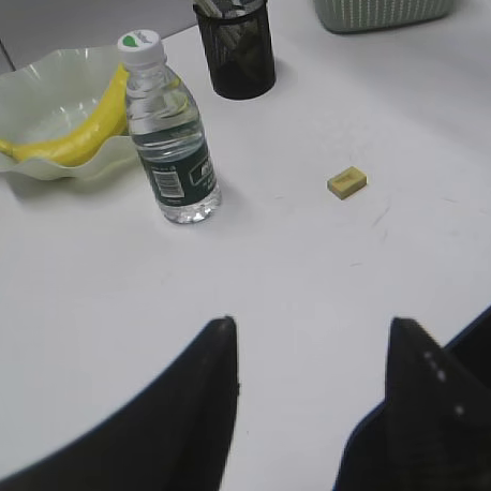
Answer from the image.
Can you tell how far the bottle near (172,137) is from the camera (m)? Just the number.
0.419
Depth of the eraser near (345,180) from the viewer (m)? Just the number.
0.494
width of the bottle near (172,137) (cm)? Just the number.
5.8
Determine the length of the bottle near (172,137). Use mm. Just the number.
170
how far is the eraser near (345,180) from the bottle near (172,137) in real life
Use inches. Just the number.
6.5
